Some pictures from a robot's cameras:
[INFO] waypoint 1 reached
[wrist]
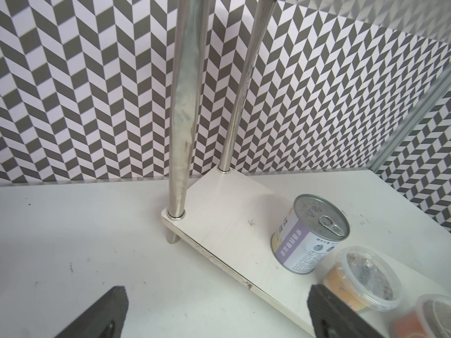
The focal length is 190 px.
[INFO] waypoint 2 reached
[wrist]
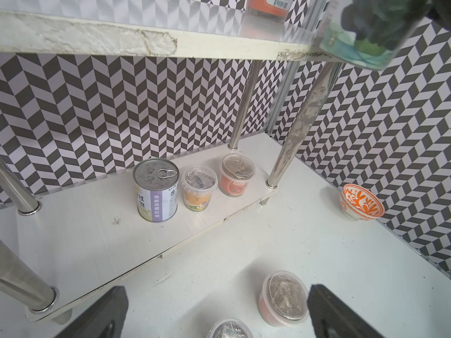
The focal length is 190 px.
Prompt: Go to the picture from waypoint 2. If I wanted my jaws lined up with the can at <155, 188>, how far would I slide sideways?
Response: 8.2 cm to the left

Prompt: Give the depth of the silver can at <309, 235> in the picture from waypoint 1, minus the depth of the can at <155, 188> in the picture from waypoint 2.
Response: -5.0 cm

